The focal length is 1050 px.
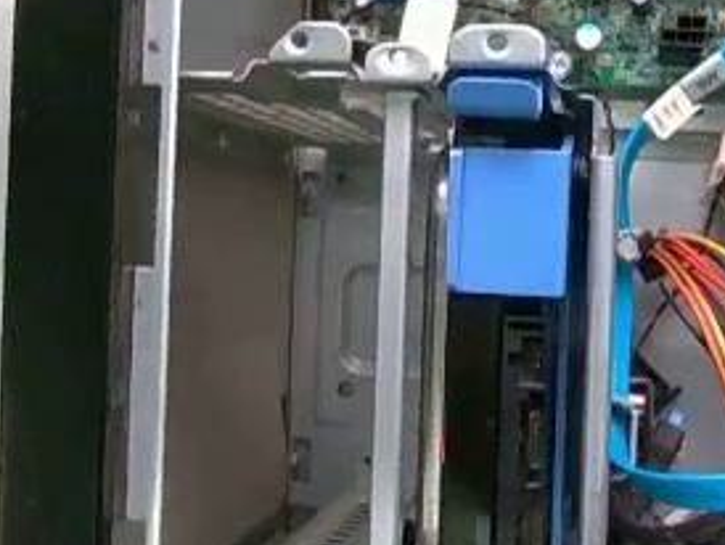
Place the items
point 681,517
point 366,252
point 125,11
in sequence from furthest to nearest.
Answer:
point 366,252
point 681,517
point 125,11

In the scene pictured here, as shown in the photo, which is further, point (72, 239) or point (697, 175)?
point (697, 175)

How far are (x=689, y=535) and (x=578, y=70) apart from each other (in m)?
0.144

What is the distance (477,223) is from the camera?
7.41 inches

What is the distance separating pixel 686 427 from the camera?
1.076ft

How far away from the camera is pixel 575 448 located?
19.5 centimetres

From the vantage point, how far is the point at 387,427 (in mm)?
196

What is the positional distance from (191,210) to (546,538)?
11.8cm

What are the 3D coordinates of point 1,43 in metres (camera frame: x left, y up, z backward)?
(0.124, 0.080, -0.383)

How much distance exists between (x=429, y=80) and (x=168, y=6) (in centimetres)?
4.8

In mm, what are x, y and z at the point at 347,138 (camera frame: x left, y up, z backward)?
(4, 41, -325)

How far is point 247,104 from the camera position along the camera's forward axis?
0.243 metres

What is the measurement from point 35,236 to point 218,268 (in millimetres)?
92

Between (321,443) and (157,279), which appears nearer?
(157,279)

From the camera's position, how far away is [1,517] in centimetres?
19.1

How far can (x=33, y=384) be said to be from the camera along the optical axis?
0.190 m

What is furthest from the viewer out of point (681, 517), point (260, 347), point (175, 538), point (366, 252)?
point (366, 252)

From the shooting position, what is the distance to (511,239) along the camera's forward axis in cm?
18.7

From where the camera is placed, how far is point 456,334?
194mm

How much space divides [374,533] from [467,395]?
0.031 metres

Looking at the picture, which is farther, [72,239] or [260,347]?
[260,347]

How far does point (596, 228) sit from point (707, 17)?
14.9 centimetres

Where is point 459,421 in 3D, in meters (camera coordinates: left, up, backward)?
(-0.018, -0.028, -0.194)
